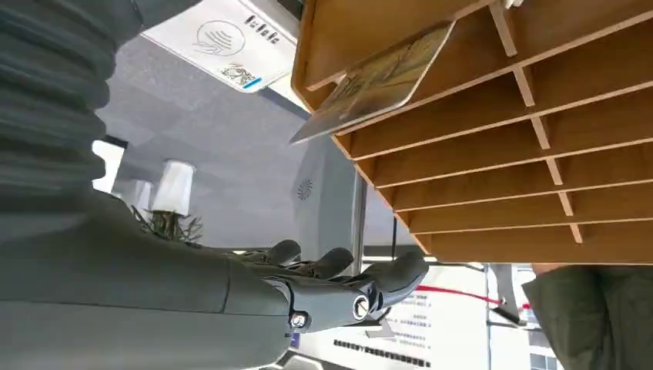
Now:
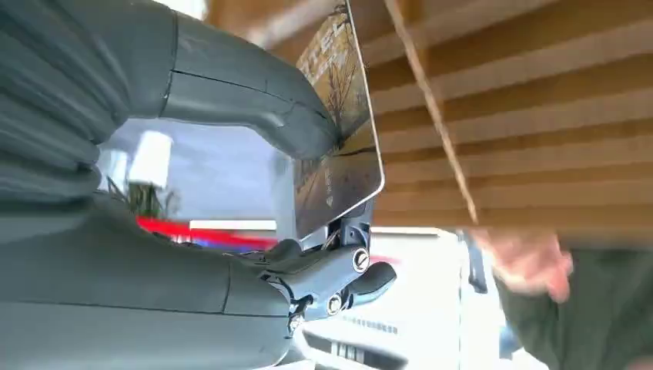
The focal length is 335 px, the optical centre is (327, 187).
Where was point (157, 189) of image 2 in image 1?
[179, 216]
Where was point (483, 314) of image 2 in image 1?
[514, 349]
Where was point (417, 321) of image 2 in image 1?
[444, 356]
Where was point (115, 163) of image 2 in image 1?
[140, 193]
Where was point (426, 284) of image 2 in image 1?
[451, 316]
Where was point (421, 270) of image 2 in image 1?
[446, 301]
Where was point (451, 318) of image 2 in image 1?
[480, 353]
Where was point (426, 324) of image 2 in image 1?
[453, 359]
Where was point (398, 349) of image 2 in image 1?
out of view
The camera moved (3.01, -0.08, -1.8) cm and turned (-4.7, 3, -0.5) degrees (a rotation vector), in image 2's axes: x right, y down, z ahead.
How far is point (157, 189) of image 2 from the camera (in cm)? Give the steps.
In image 1: (179, 216)
Lens distortion: small
Corrected for the turn = (179, 216) rotated by (4.7, -3, 0.5) degrees = (158, 187)
Shift in y = 187 - 189 = -2 px, too small to triangulate
Estimated depth ~ 268.8 cm
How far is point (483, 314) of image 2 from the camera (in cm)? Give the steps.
In image 1: (514, 349)
Lens distortion: small
Corrected for the turn = (514, 349) rotated by (4.7, -3, 0.5) degrees = (484, 314)
Shift in x = 484 - 483 = 1 px, too small to triangulate
Estimated depth ~ 515.9 cm
